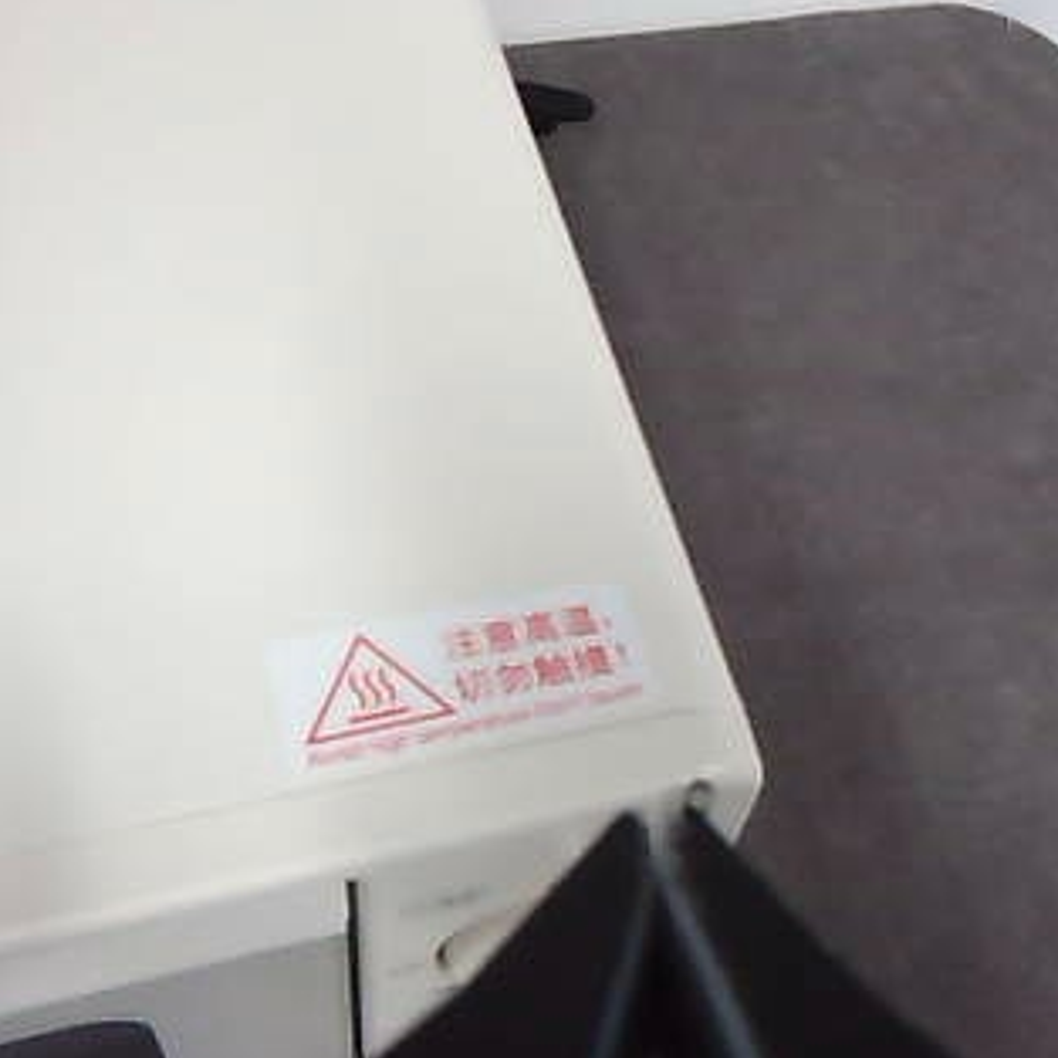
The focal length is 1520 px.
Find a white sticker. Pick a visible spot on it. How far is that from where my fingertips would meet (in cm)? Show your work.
Where the fingertips would meet: at (667, 847), depth ≈ 13.4 cm
White sticker: at (525, 667), depth ≈ 23.6 cm
Ahead = object depth - fingertip depth = 23.6 - 13.4 = 10.2 cm
Right of the fingertips ≈ -2.2 cm
Down from the fingertips ≈ -0.8 cm
Total distance = sqrt(ahead^2 + right^2 + down^2) = sqrt(10.2^2 + (-2.2)^2 + (-0.8)^2) = 10.5 cm
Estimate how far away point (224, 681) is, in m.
0.228
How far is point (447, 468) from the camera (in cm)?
25.5
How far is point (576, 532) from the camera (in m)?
0.251
